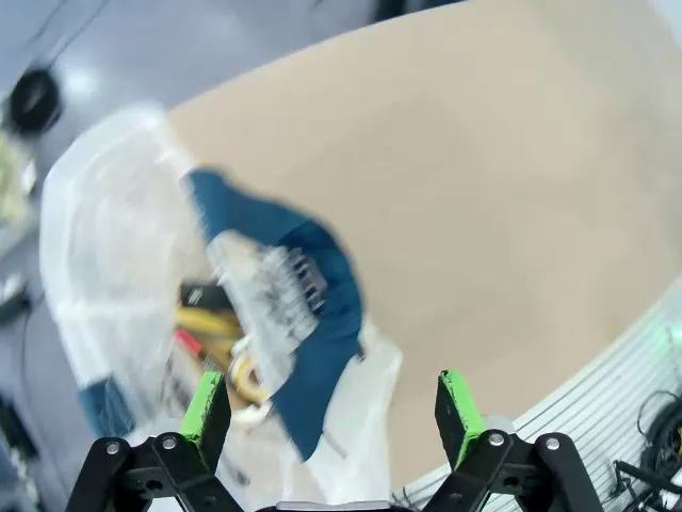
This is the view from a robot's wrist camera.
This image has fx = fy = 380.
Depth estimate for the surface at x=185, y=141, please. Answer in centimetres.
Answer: 46.6 centimeters
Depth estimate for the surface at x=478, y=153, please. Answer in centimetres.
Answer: 49.3 centimeters
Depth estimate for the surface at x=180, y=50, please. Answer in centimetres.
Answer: 126.5 centimeters
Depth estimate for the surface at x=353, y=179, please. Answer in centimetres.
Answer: 48.2 centimeters
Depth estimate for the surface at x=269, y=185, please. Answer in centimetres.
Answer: 47.4 centimeters
